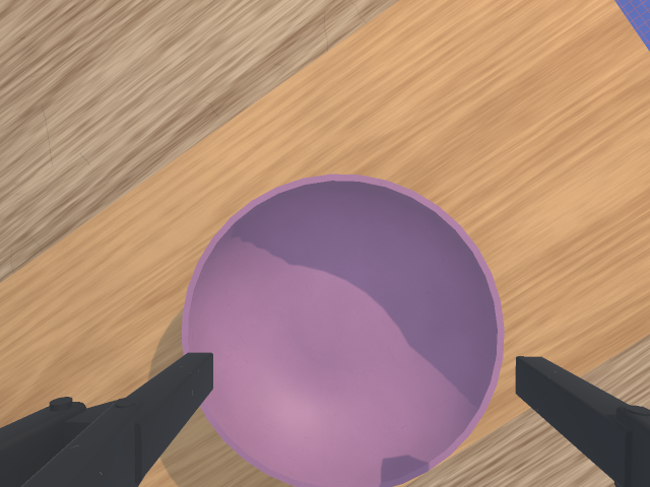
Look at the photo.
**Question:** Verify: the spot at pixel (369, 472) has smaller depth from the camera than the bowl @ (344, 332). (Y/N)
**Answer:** Y

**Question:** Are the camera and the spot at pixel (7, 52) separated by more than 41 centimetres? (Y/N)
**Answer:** N

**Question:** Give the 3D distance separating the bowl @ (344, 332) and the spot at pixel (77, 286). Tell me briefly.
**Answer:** The distance is about 15.6 centimetres.

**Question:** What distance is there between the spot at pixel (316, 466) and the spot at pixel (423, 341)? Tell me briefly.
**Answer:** They're about 8.2 centimetres apart.

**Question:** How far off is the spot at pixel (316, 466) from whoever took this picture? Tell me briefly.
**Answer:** The spot at pixel (316, 466) sits about 19.8 centimetres away.

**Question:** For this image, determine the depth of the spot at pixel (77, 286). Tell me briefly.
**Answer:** That's 23.5 centimetres.

